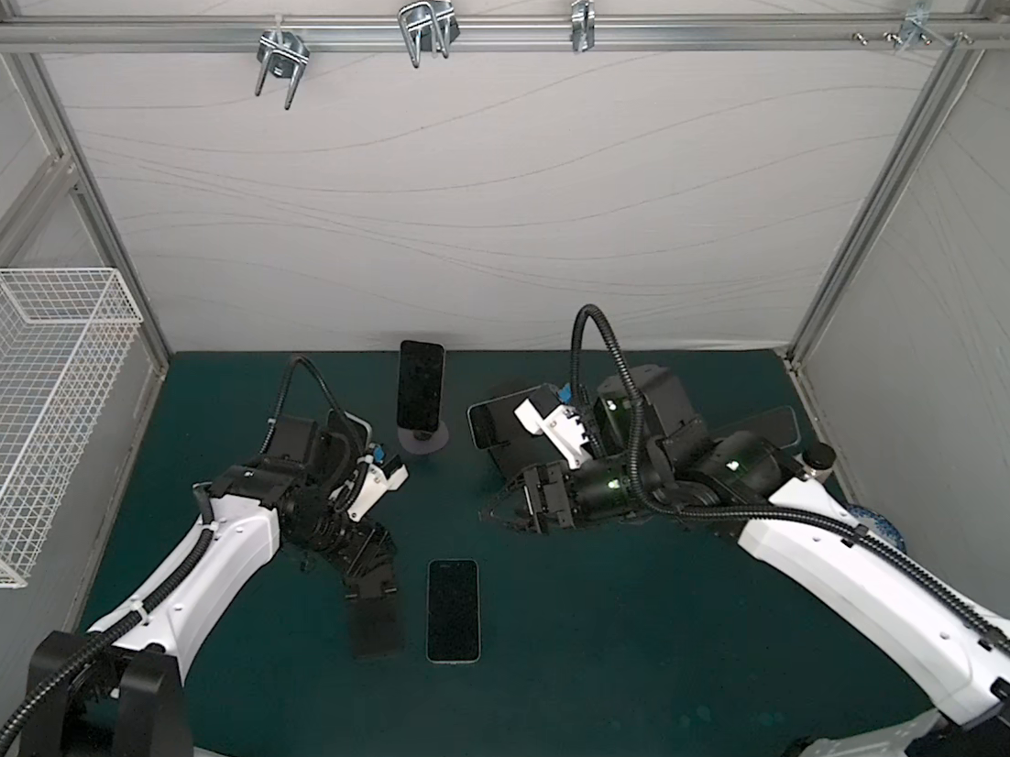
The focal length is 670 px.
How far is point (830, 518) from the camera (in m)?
0.484
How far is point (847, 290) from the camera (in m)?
1.135
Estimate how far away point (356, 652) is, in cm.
88.4
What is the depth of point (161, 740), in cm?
42.9
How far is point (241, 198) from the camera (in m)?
1.030
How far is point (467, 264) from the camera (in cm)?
113.4
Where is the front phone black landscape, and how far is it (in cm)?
(457, 619), 90.0 cm
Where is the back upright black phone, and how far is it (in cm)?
(420, 379), 105.5 cm
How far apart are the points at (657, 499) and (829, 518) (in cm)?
12.7
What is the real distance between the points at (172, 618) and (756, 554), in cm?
43.6
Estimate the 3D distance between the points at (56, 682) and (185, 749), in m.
0.103
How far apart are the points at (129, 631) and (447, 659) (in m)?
0.501
